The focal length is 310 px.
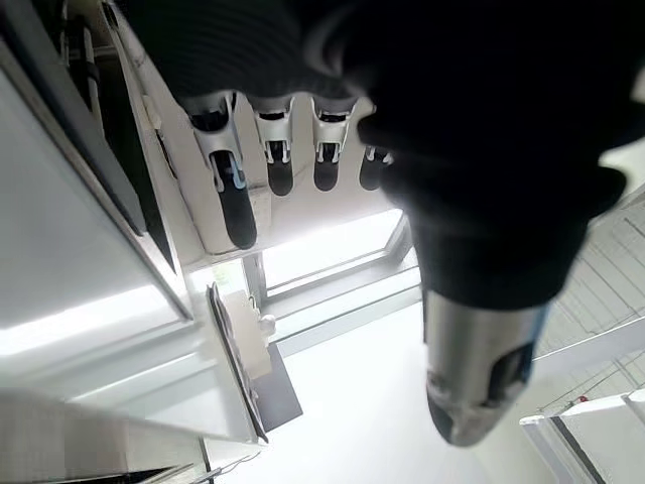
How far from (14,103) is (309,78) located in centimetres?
6.6

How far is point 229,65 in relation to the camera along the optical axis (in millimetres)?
67

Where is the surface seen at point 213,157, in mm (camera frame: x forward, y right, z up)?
(128, -46, 41)

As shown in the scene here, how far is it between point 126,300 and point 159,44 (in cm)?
8.4

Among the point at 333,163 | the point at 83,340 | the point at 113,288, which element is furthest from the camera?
the point at 333,163

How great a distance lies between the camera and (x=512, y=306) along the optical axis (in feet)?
0.185

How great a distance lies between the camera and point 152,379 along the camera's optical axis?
0.414 feet

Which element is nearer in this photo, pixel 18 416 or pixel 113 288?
pixel 18 416

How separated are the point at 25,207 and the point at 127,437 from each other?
9.1 cm

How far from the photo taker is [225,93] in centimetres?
8.8

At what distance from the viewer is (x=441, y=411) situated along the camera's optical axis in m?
0.078

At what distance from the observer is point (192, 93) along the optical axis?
0.077m

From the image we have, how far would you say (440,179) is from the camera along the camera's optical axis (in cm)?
5.2

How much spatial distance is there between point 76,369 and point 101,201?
52mm

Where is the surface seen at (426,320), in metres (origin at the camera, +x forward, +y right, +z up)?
(0.071, 0.022, -0.014)

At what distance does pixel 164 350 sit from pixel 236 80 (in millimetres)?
126

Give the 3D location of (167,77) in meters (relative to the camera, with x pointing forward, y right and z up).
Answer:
(0.073, -0.037, 0.042)

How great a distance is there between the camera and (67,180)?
86 millimetres

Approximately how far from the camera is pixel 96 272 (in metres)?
0.095

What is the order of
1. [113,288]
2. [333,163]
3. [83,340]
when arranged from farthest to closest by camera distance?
[333,163]
[113,288]
[83,340]

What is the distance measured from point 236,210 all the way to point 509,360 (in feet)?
0.395

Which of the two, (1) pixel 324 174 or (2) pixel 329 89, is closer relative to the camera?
(2) pixel 329 89

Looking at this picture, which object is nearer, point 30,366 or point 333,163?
point 30,366
